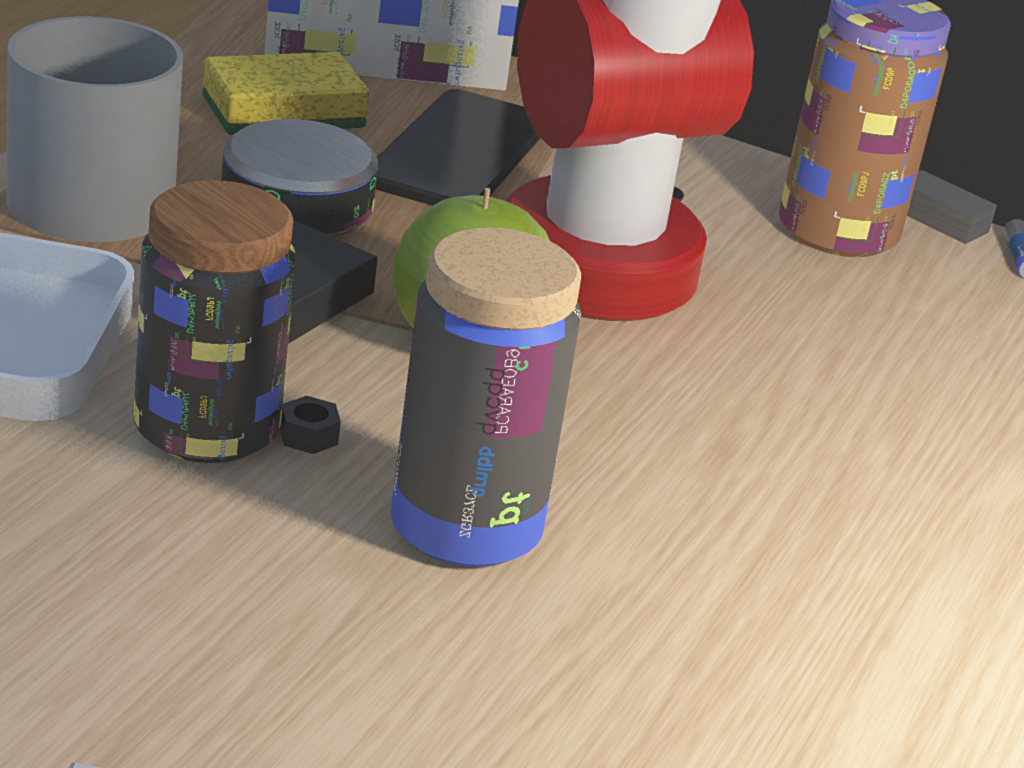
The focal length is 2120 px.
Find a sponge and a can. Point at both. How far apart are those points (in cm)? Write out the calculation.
Sponge: at (284, 90), depth ≈ 124.4 cm
Can: at (307, 171), depth ≈ 113.8 cm
Gap across the image ≈ 6.3 cm
Depth gap = 124.4 - 113.8 = 10.6 cm
Total distance = √(gap across the image² + depth gap²) = √(6.3² + 10.6²) = 12.3 cm
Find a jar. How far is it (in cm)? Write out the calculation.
Position in the image: (213, 320)
Edge pixels: (208, 462), (222, 181)
Apparent span = √((222 - 208)² + (462 - 181)²) = 281 px
True span ≈ 12.6 cm
Distance = focal length × true span / apparent span = 2120 × 12.6 / 281 = 95.1 cm
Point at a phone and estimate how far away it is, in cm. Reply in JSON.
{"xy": [456, 148], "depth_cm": 124.9}
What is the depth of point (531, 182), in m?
1.169
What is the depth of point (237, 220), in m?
0.917
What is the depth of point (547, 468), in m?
0.905
